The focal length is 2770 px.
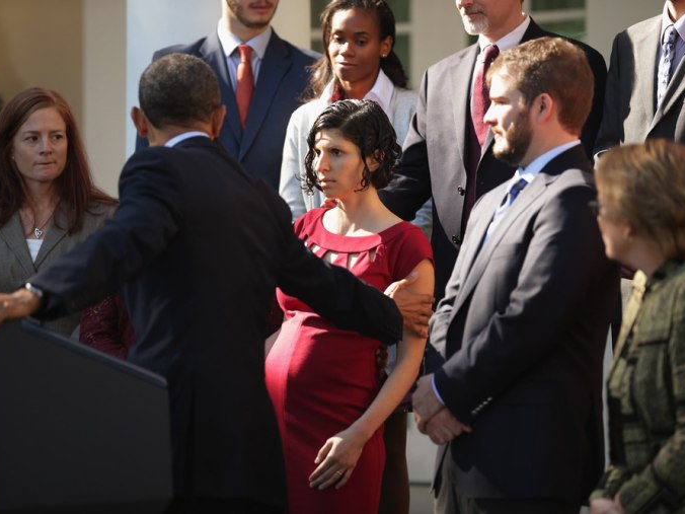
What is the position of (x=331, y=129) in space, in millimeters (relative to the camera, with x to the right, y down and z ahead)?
(-31, -373, 8086)

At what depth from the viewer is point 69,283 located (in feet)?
17.7

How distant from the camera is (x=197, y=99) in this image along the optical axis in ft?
21.0

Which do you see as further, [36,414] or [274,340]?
[274,340]

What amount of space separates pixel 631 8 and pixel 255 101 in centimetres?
327

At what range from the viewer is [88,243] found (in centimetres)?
552

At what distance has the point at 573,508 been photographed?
6523 millimetres

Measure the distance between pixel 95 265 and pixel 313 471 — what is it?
7.44ft

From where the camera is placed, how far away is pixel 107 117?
1553cm

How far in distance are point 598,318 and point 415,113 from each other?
9.08 feet

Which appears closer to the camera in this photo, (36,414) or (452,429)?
(36,414)

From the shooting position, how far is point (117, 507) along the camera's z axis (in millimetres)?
5318

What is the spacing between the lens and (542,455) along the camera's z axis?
6386mm

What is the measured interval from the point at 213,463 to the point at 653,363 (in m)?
1.22

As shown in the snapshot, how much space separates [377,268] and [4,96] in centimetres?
972

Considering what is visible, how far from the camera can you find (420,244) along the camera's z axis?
25.9 ft

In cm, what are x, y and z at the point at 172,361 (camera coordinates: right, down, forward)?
(-37, 23, 603)

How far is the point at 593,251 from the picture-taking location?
641 centimetres

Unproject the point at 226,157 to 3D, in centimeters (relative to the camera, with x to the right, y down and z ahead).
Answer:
(-27, -23, 635)

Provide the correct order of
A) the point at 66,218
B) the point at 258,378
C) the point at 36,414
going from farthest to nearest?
1. the point at 66,218
2. the point at 258,378
3. the point at 36,414

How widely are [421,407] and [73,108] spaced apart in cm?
993

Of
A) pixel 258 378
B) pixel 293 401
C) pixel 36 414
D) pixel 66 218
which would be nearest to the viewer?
pixel 36 414

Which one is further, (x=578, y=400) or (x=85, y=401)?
(x=578, y=400)
